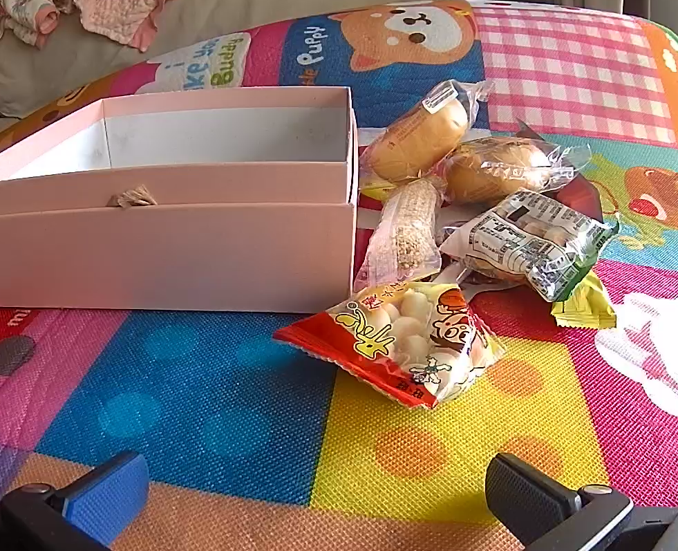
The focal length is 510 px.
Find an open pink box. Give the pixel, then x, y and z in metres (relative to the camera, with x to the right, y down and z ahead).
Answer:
[165, 241], at (-0.072, -0.015, 0.206)

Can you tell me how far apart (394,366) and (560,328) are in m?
0.10

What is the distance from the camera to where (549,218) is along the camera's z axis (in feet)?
0.77

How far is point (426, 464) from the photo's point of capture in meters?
0.15

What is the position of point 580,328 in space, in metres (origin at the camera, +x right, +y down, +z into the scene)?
(0.114, 0.022, 0.223)

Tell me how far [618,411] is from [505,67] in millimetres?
385

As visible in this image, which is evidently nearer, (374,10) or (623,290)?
(623,290)

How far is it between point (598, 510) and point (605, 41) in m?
0.54

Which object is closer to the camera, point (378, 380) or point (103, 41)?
point (378, 380)

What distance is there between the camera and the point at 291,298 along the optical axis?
0.718 ft

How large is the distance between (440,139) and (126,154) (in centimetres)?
24.0

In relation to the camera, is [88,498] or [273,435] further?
[273,435]

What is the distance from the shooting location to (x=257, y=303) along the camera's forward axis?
8.71 inches

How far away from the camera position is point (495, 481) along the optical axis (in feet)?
0.40

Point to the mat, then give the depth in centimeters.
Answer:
(240,393), 18.2 centimeters

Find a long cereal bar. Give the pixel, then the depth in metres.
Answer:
(406, 228), 0.249 metres

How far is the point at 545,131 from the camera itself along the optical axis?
0.44 m

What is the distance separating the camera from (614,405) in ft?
0.58

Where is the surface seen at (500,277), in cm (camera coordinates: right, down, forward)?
(7.5, 0.0, 23.3)

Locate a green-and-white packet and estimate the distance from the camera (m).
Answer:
(530, 241), 0.226 m

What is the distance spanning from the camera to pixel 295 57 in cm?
49.2
